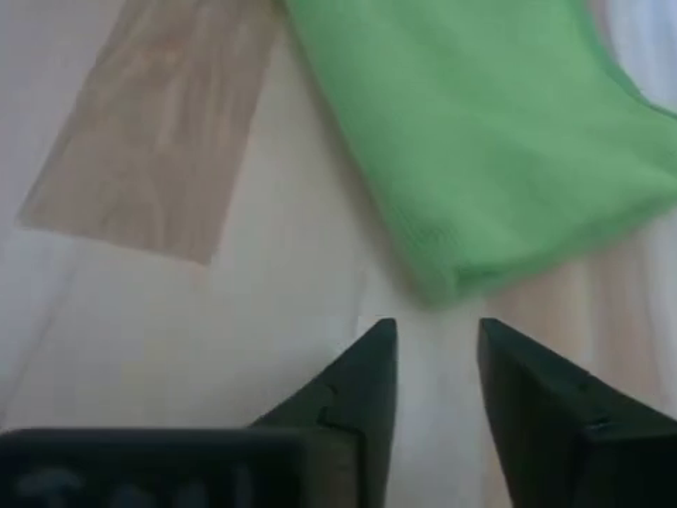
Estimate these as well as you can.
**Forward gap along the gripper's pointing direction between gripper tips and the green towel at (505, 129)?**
3.2 inches

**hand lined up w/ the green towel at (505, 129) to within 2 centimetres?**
No

